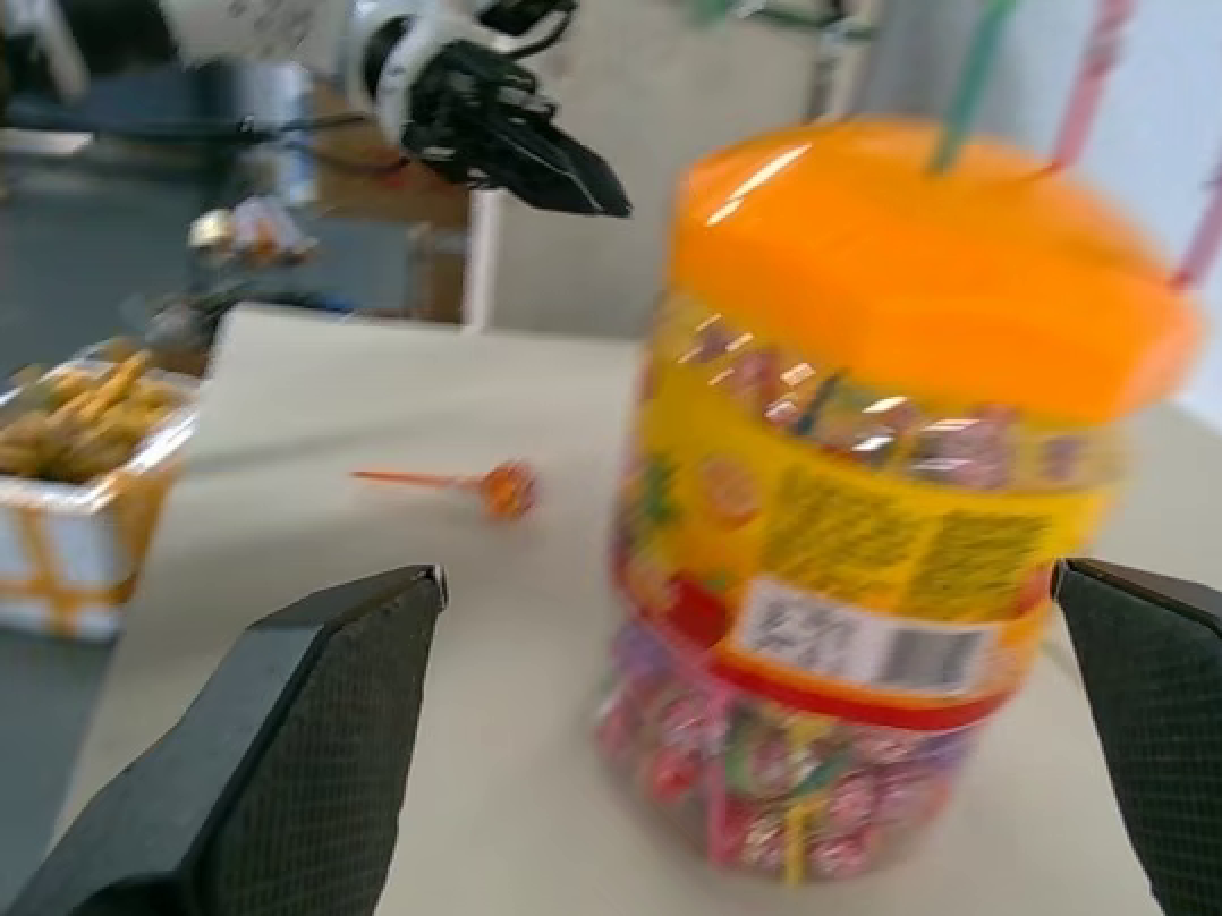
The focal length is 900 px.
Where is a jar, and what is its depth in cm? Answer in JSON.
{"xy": [876, 499], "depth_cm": 21.2}
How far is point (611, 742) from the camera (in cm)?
32.5
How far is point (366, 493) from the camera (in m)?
0.46
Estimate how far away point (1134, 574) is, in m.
0.09
